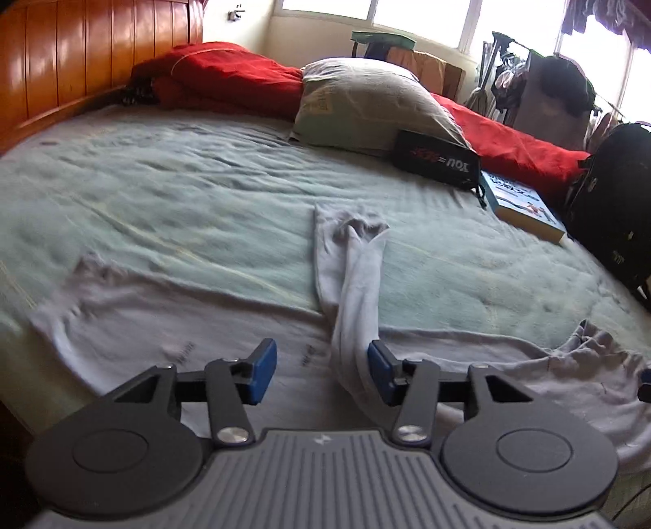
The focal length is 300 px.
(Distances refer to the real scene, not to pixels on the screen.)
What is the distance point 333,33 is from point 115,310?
2551 mm

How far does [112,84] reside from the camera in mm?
748

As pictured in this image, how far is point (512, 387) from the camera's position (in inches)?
2.93

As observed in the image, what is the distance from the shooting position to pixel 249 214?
1.134 feet

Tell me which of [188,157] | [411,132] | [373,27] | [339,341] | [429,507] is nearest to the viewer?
[429,507]

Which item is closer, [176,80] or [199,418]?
[199,418]

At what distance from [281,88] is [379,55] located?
120.3 centimetres

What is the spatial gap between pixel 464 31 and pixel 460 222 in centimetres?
235.9

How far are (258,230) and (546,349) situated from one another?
13.76 inches

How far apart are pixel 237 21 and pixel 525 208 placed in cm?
211.6

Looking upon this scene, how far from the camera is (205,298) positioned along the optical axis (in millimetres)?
232

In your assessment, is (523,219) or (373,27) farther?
(373,27)

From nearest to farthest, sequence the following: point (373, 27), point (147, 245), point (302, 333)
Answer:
1. point (302, 333)
2. point (147, 245)
3. point (373, 27)

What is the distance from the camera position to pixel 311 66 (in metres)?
0.906

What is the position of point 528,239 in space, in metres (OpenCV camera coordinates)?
(0.396, -0.069, 0.488)

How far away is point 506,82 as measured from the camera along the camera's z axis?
1237 millimetres

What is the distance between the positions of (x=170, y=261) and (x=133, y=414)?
22.6 cm

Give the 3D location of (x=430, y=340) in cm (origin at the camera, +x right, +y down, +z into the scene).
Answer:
(9.2, 5.6, 24.6)

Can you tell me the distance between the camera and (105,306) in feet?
0.670

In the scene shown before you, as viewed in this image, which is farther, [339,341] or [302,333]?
[302,333]

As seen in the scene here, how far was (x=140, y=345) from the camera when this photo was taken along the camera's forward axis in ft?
0.623

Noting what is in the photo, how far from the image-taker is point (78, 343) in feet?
0.571

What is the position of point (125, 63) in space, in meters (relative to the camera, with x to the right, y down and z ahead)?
(-0.747, -0.802, 0.753)
